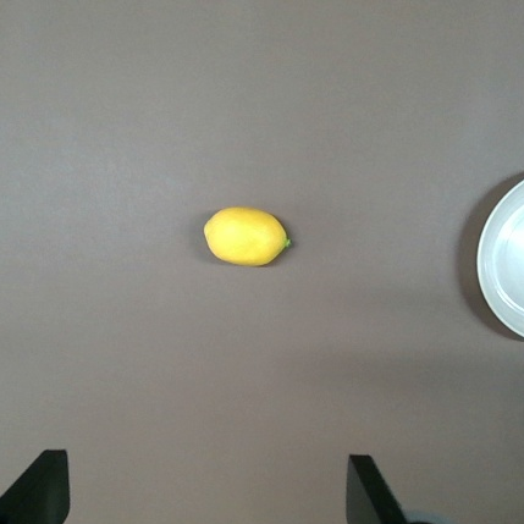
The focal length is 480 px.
Gripper-to-lemon at column 247, row 237 alignment offset, please.
(A) right 2 cm; up 10 cm
(B) right 2 cm; down 10 cm
A
What distance is the lemon at column 247, row 237 from the camera at?
(A) 91 cm
(B) 49 cm
B
